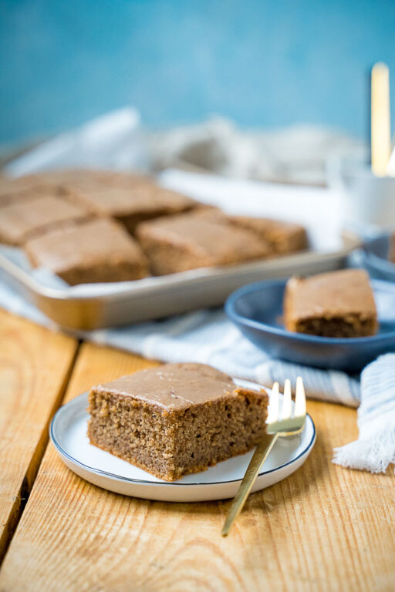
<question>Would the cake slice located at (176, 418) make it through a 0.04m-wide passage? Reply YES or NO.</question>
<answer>NO</answer>
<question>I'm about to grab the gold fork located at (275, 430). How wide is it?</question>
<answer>0.018m</answer>
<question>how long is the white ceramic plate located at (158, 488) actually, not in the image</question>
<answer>0.139m</answer>
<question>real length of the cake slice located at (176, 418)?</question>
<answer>0.106m</answer>
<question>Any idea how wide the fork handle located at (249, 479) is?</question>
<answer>0.007m</answer>
